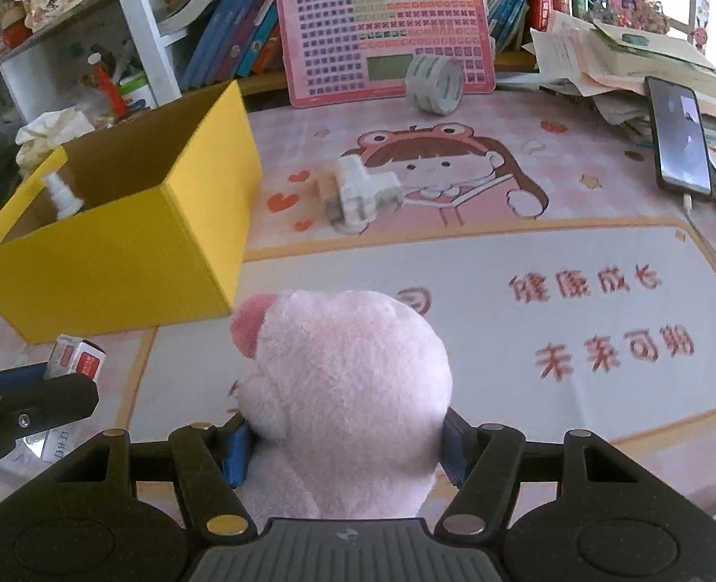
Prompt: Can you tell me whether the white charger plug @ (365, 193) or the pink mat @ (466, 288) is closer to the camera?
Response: The pink mat.

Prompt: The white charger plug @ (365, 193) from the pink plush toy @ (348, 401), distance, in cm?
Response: ~24.9 centimetres.

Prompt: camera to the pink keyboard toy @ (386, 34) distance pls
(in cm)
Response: ~51.9 centimetres.

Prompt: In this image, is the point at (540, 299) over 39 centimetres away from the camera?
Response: No.

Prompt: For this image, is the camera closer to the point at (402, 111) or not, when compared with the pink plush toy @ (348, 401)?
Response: No.

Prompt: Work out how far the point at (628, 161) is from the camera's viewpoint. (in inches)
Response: ~15.2 inches.

